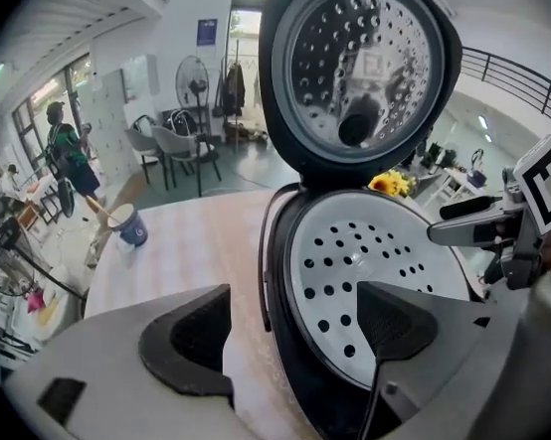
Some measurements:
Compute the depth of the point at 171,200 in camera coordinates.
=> 1.557 metres
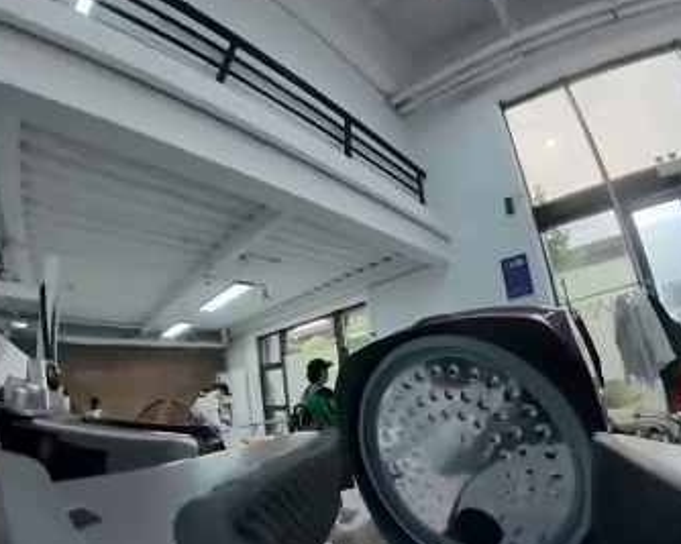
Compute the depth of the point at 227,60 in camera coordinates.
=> 2.222 metres
